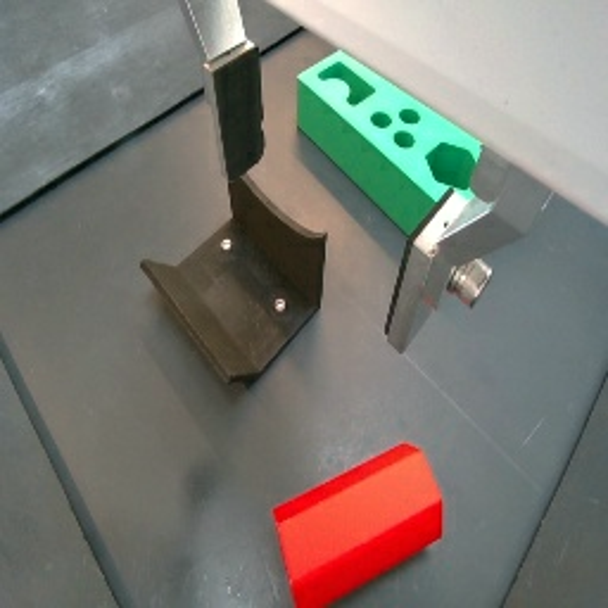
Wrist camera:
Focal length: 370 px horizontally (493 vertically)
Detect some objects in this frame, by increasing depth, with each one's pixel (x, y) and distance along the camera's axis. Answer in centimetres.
- red hexagonal block: [352, 528]; 22.1 cm
- black plastic bracket: [255, 283]; 34.6 cm
- green block with holes: [404, 155]; 36.3 cm

